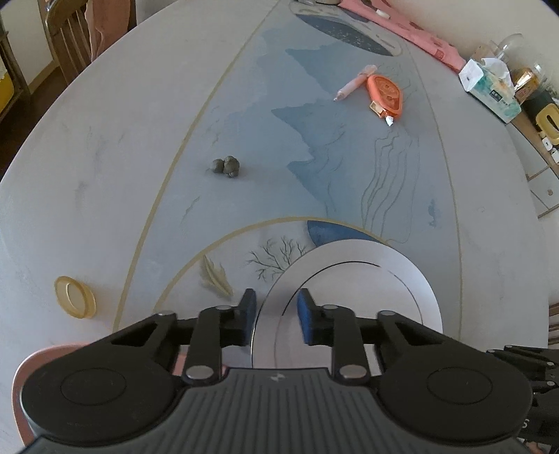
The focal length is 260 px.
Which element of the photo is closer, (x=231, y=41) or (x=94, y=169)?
(x=94, y=169)

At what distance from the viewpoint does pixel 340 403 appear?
1.91 inches

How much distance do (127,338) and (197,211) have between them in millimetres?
128

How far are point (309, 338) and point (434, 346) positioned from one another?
0.170 feet

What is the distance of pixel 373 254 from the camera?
0.619 ft

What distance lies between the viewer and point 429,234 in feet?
0.768

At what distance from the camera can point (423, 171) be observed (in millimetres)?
266

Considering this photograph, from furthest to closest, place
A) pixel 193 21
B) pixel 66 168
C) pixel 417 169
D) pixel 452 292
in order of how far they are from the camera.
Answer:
pixel 193 21, pixel 417 169, pixel 452 292, pixel 66 168

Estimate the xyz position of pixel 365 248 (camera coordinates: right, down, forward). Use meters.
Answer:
(0.066, 0.011, 0.188)

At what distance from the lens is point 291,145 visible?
0.760ft

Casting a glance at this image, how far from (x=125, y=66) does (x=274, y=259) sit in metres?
0.290

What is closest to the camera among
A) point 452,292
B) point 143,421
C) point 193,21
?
point 143,421

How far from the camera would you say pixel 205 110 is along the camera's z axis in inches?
8.89

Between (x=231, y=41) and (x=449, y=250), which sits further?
(x=231, y=41)

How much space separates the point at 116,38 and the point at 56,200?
2.745 ft

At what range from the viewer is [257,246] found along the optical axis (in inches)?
7.52

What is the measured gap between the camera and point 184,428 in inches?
1.55

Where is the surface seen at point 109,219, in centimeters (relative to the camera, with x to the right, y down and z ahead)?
(-12.8, -1.0, 17.1)

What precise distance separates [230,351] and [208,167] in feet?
0.464

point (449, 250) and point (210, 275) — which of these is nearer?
point (210, 275)

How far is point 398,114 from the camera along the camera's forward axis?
0.906 ft

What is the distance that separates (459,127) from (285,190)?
1.184ft

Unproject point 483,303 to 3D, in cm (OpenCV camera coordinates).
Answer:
(23.8, 8.1, 22.3)
